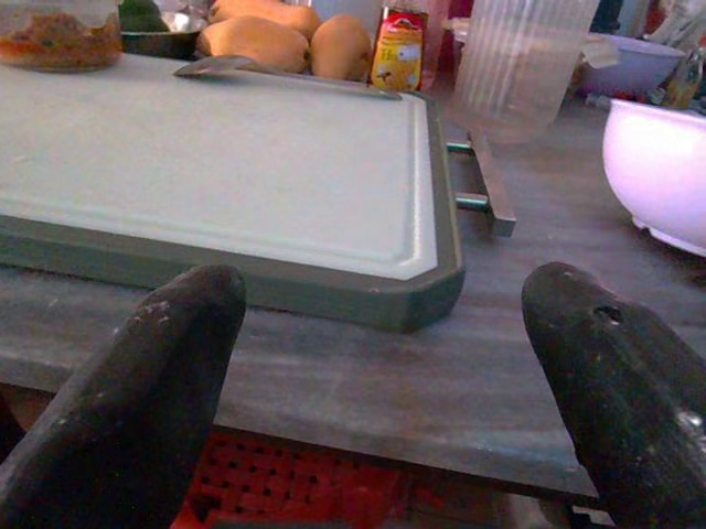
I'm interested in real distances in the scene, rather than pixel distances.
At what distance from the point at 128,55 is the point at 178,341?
0.39 meters

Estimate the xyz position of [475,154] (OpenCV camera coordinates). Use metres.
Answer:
(0.079, -0.075, 0.301)

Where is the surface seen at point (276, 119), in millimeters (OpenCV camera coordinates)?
(-54, -96, 292)

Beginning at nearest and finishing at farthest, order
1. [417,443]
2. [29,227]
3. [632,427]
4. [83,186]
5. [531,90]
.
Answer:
1. [632,427]
2. [417,443]
3. [29,227]
4. [83,186]
5. [531,90]

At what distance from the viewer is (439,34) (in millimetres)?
449

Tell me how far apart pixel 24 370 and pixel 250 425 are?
0.07 m

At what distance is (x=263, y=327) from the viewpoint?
16.5 centimetres

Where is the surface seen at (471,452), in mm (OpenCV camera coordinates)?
(35, 58, 140)

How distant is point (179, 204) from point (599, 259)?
20.7cm

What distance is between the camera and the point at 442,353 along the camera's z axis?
166 mm

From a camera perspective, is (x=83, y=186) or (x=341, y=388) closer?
(x=341, y=388)

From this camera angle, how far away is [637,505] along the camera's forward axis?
6.4 cm

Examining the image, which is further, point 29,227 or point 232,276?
point 29,227

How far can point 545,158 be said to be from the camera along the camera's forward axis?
35.3 cm

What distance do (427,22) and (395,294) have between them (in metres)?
0.34

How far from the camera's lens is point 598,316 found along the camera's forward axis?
2.98 inches

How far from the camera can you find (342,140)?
0.905 feet

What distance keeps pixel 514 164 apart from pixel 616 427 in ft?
0.97

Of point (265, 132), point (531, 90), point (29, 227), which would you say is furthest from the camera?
point (531, 90)

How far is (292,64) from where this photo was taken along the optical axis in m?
0.41

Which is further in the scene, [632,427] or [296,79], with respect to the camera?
[296,79]

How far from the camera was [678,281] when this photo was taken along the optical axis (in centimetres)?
22.5

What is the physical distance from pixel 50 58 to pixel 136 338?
1.117 ft
